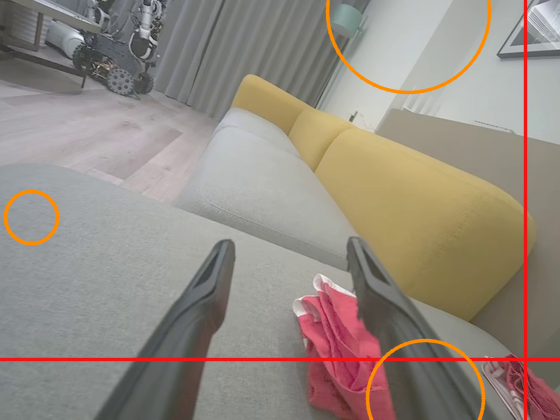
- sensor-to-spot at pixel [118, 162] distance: 54in
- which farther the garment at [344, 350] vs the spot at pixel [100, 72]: The spot at pixel [100, 72]
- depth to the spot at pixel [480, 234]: 27in
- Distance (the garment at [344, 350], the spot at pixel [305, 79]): 147in
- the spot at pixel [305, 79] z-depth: 140in
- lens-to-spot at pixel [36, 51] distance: 94in
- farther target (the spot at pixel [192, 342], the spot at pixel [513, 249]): The spot at pixel [513, 249]
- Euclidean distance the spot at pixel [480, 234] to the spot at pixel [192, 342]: 32in
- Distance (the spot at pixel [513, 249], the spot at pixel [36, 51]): 135in
